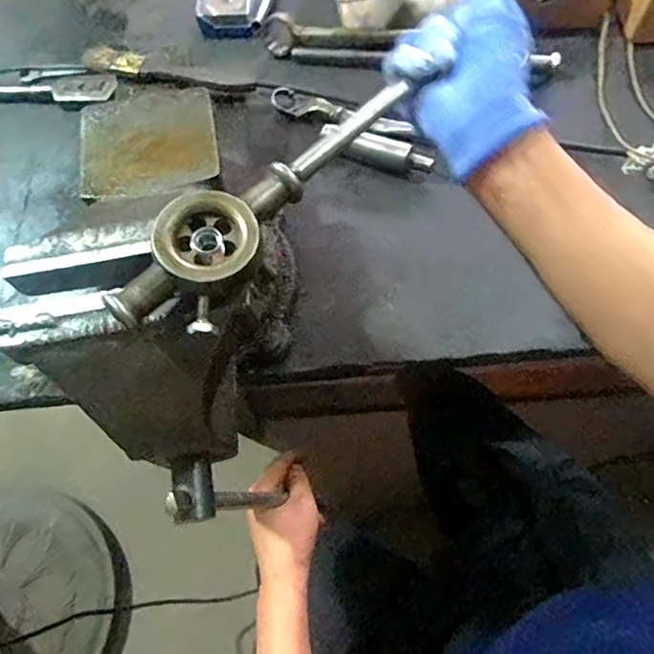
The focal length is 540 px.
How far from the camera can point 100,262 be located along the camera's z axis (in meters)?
0.331

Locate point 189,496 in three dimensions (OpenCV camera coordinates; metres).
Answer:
(-0.094, 0.116, 0.373)

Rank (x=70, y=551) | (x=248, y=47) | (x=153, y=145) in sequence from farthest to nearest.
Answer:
(x=70, y=551) → (x=248, y=47) → (x=153, y=145)

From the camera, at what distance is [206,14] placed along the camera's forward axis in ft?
2.233

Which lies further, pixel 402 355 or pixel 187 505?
pixel 402 355

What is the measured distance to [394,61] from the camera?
35.9 centimetres

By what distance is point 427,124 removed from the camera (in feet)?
1.170

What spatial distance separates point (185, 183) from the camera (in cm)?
41.4

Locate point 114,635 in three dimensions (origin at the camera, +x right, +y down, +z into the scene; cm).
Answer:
(-38.2, 55.4, 97.8)

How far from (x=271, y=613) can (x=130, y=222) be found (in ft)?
1.042

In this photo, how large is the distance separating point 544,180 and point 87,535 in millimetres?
995

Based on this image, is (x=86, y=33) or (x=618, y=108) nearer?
(x=618, y=108)

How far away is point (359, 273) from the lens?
1.763 feet

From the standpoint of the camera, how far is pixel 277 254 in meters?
0.528

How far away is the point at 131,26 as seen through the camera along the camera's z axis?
2.323ft

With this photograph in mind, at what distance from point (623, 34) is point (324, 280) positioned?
48.0cm

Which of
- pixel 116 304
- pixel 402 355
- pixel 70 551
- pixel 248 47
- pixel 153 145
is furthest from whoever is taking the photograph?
pixel 70 551

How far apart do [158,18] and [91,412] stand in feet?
1.917

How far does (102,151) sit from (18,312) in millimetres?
167

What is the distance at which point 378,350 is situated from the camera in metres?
0.509

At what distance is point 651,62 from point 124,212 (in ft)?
2.062

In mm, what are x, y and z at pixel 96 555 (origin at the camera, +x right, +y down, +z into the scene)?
(-414, 410, 975)

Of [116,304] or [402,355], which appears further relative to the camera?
[402,355]
